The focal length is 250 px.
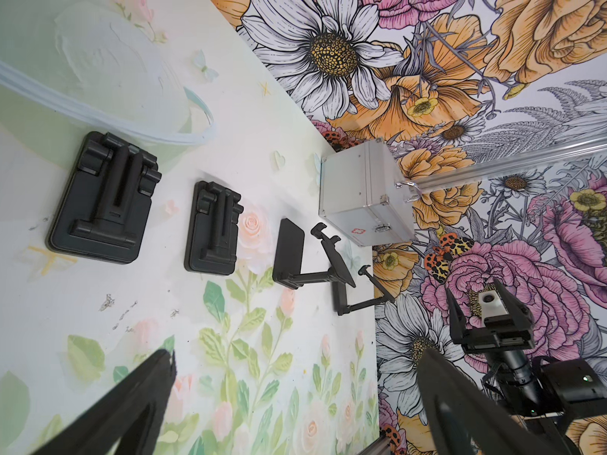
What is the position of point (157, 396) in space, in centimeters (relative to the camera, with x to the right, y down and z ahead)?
(-4.7, 5.0, 8.2)

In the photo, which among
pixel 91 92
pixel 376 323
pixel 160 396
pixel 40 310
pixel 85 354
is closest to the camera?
pixel 160 396

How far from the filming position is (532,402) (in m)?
0.416

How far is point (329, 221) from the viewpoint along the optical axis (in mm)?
633

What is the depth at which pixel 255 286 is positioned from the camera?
16.16 inches

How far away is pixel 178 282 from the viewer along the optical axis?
306 millimetres

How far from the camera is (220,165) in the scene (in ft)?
1.262

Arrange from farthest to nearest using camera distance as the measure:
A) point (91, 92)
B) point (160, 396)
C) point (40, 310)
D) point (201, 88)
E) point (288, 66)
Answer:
1. point (288, 66)
2. point (201, 88)
3. point (91, 92)
4. point (40, 310)
5. point (160, 396)

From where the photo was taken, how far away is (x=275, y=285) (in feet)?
1.472

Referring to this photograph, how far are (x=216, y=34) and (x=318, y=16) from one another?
17.9 cm

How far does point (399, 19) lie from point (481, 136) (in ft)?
1.394

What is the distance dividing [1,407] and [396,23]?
65.4cm

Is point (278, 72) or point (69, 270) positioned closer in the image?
point (69, 270)

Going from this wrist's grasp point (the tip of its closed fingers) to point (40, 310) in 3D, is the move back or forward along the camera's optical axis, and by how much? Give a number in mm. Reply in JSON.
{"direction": "forward", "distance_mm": 109}

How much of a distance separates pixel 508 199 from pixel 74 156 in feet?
3.246

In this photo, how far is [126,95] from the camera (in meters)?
0.282

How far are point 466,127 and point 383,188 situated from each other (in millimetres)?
338

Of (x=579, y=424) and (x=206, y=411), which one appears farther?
(x=579, y=424)

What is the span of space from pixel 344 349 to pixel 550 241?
614 millimetres

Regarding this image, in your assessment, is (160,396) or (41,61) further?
(41,61)

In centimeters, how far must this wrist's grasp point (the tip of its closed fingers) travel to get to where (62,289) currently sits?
24.1

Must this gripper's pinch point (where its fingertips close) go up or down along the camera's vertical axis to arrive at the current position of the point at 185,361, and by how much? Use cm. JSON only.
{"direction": "down", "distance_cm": 9.9}

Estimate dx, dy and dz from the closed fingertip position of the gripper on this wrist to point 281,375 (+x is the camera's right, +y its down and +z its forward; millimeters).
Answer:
(-35, 182, 332)

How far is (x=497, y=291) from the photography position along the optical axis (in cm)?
44.5

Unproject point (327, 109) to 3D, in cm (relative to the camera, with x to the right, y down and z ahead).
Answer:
(5.8, -27.5, 63.0)

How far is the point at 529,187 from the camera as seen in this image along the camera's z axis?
0.755m

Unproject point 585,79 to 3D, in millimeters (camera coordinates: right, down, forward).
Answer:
(589, -290, 539)
